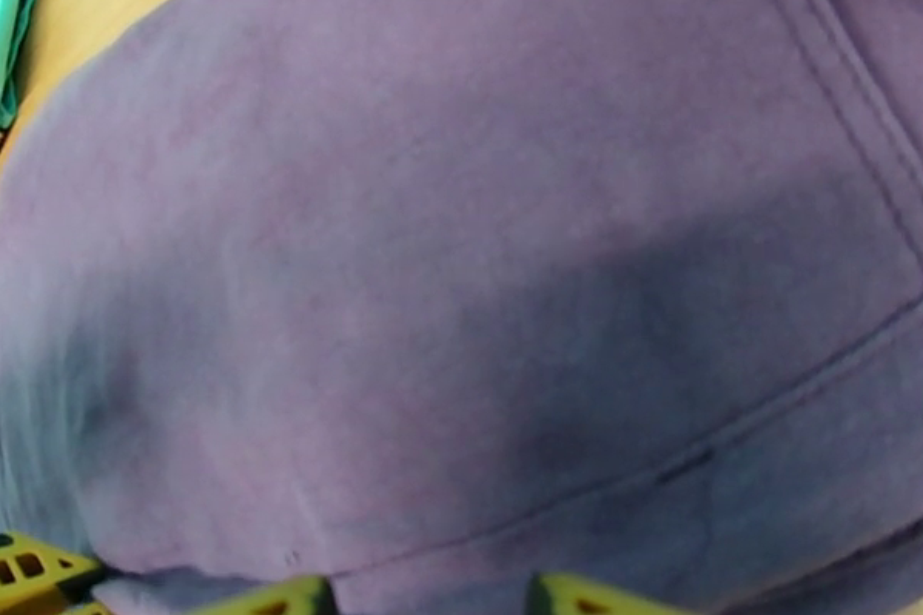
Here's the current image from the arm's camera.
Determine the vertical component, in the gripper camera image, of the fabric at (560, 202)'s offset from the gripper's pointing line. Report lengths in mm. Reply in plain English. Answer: Looks like 42 mm up.
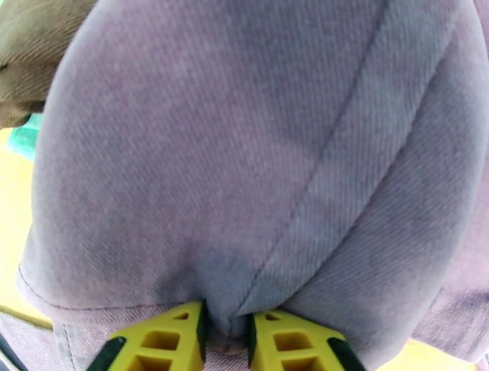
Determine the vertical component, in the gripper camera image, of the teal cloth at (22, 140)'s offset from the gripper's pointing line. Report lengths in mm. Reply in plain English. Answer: Looks like 61 mm up.
